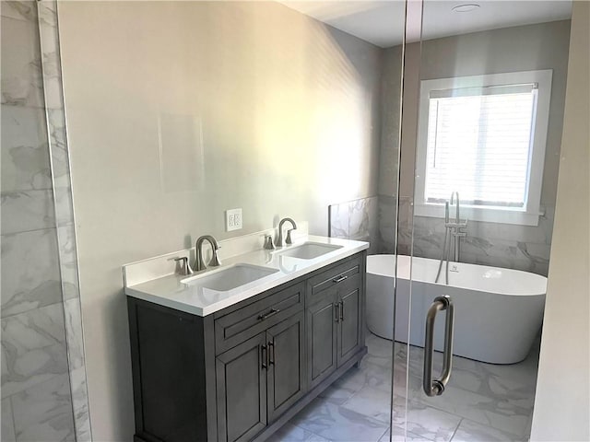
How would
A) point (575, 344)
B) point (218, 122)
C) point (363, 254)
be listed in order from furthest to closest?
1. point (363, 254)
2. point (218, 122)
3. point (575, 344)

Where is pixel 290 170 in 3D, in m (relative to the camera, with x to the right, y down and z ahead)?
(-0.03, -0.34, 2.97)

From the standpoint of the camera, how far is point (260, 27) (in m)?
2.60

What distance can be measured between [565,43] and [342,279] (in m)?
1.64

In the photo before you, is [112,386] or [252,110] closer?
[112,386]

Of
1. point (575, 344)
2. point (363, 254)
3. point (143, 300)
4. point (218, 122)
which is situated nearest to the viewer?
point (575, 344)

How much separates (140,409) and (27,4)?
175 centimetres

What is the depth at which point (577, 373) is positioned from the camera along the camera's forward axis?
116 cm

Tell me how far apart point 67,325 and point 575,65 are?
1973mm

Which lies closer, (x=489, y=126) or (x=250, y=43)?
(x=489, y=126)

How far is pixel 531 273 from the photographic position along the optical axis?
6.34 ft

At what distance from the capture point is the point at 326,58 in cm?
316

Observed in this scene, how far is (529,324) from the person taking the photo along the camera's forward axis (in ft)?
6.00

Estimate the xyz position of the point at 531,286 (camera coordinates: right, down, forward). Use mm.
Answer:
(1032, 288, 1891)

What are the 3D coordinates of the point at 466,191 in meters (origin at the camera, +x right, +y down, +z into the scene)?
(0.84, -0.15, 2.14)

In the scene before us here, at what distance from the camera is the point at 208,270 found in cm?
230

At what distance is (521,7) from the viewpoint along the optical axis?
2.16 metres

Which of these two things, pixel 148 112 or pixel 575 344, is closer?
pixel 575 344

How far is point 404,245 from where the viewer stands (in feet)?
7.77

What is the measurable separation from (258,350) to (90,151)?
1141mm

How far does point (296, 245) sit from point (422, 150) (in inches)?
42.1

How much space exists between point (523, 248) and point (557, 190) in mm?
879

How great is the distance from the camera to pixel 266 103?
2.71 meters
